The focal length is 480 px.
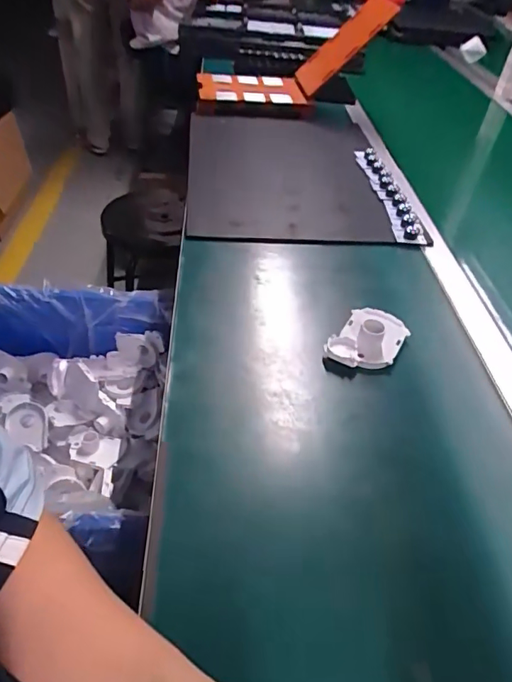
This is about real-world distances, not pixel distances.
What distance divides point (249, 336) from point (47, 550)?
302 millimetres

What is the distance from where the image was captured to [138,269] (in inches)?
51.26

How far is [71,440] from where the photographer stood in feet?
2.554

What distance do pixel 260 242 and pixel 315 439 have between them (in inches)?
12.94

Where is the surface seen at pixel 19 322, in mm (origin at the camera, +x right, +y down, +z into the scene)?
(-400, -31, 818)

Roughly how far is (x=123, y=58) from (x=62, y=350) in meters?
1.530

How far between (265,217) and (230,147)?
0.765 ft

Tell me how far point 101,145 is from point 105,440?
196.8 cm

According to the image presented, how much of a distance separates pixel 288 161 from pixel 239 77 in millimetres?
205

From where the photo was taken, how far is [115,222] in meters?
1.180

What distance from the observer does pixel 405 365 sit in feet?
1.755

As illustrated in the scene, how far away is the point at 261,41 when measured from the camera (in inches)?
45.21

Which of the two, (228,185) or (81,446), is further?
(228,185)

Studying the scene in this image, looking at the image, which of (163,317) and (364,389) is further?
(163,317)

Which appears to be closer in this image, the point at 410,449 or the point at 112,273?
the point at 410,449

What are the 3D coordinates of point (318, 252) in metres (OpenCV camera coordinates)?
(0.087, -0.125, 0.678)

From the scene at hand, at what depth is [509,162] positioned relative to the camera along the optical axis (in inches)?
53.25

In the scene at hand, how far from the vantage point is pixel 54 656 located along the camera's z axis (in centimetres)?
25.8

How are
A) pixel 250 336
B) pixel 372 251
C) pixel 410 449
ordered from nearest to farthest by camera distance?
pixel 410 449 < pixel 250 336 < pixel 372 251

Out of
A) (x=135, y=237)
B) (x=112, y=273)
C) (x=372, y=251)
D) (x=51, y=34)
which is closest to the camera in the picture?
(x=372, y=251)

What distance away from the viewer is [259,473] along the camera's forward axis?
1.428 feet

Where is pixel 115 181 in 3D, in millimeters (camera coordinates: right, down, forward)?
(-605, -684, 2079)

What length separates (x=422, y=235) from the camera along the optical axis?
2.279 ft
